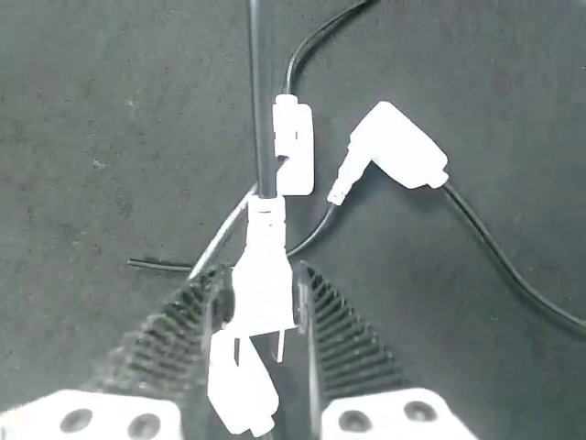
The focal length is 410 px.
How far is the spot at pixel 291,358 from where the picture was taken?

231 millimetres from the camera.

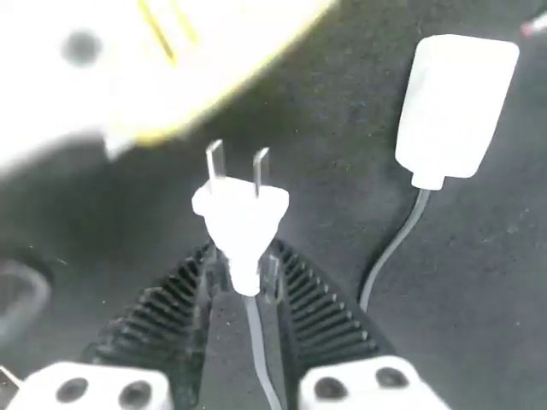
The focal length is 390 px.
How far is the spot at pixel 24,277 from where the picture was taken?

187 millimetres from the camera.

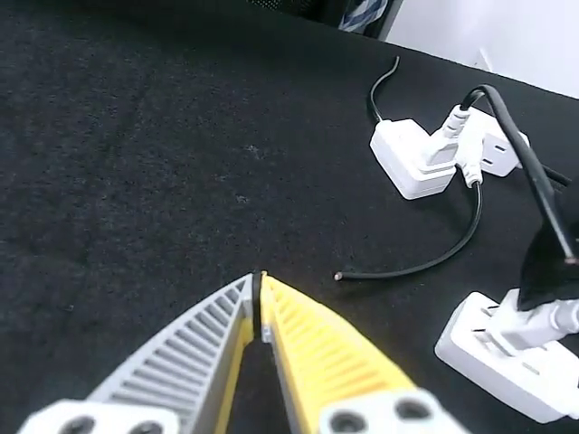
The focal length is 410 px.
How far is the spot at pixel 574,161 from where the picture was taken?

315 millimetres from the camera.

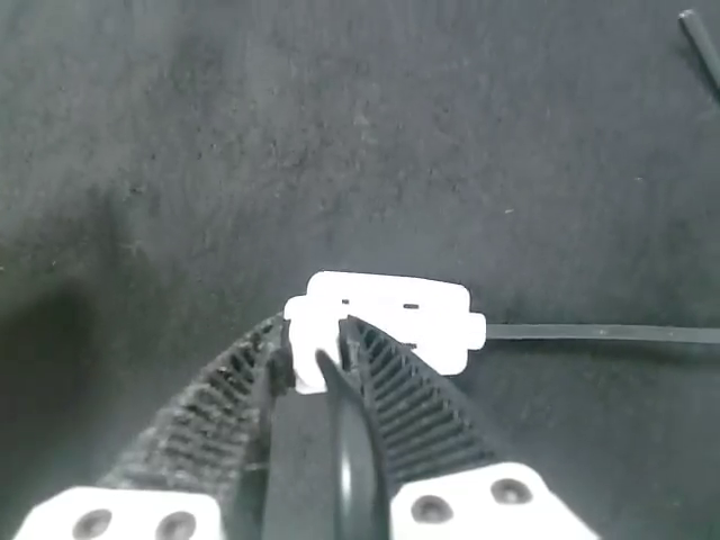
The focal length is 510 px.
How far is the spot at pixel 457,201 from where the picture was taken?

175 millimetres from the camera.

